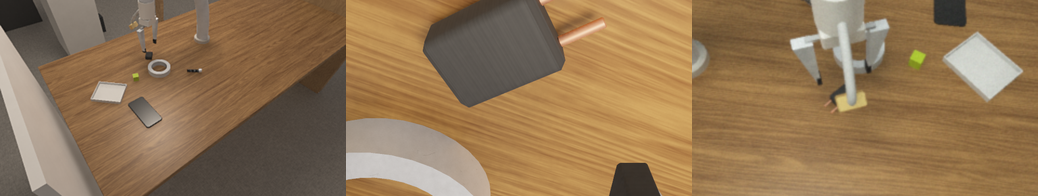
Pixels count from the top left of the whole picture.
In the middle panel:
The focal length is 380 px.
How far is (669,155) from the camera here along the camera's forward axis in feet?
0.659

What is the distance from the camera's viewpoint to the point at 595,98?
178 mm

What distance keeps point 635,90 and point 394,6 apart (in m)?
0.112

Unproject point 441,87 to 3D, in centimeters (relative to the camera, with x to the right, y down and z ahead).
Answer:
(-3.6, -0.5, 17.3)

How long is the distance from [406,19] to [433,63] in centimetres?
2.5

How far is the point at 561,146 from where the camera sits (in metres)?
0.197

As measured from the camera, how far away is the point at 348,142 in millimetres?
171

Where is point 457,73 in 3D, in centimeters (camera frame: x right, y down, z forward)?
(-2.4, -0.9, 14.4)

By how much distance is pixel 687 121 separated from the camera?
0.613 feet

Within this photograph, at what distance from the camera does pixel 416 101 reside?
0.178 meters

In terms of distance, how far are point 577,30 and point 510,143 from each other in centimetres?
7.6

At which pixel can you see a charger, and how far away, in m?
[502, 41], 0.136 m

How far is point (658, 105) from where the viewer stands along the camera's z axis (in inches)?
7.13

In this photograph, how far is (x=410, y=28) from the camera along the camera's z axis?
0.510 ft

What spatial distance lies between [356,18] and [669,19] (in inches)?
5.00
